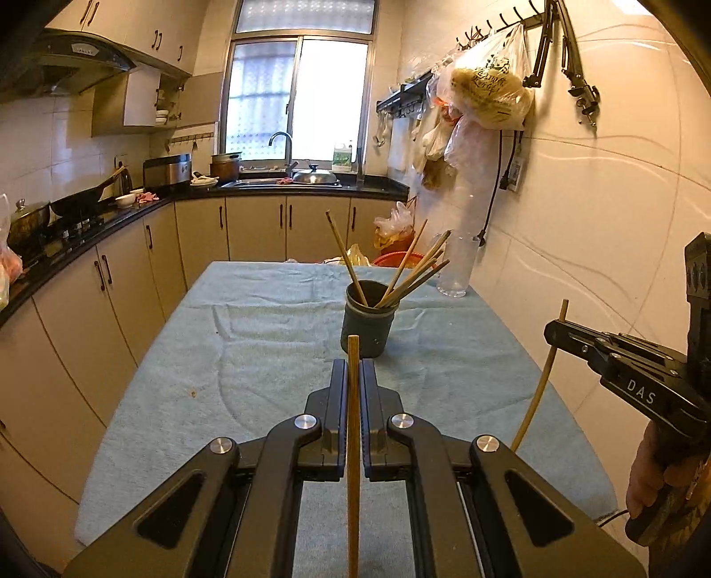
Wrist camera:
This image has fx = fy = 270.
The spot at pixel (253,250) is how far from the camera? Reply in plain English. Somewhere near 1562mm.
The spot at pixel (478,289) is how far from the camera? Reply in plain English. I'd estimate 849mm.
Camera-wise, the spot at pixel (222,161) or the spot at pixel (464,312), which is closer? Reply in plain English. The spot at pixel (464,312) is nearer the lens.
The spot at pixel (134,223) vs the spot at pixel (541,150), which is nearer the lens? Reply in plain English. The spot at pixel (541,150) is nearer the lens.
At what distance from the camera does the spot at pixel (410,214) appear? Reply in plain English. Around 1315mm.
